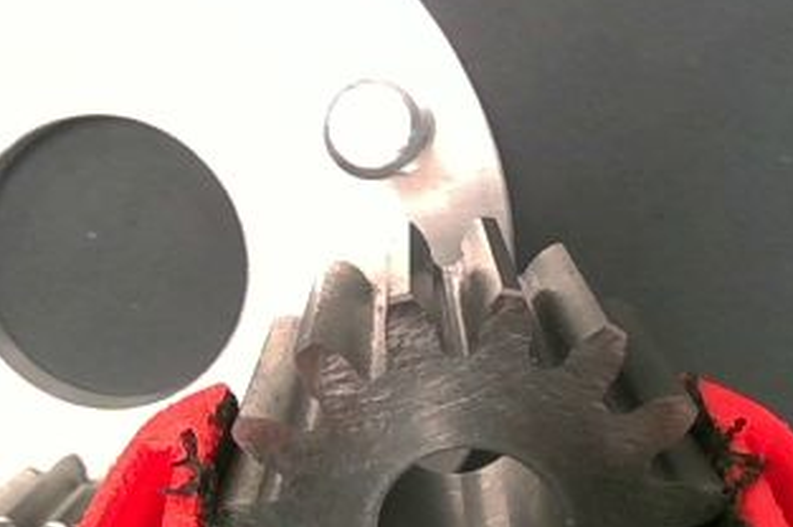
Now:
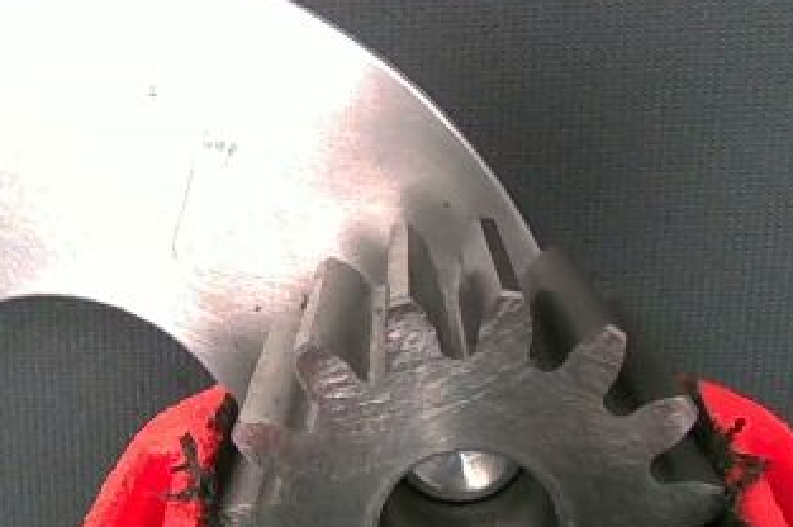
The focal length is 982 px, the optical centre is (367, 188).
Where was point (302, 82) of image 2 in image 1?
out of view
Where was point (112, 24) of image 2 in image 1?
out of view
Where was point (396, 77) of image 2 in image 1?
out of view
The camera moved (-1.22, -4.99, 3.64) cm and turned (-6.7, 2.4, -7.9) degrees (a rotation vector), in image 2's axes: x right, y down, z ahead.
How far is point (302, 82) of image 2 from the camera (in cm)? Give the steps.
In image 1: out of view, so can't triangulate
Depth ≈ 11.1 cm
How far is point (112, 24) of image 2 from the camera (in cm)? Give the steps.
In image 1: out of view, so can't triangulate
Depth ≈ 11.0 cm
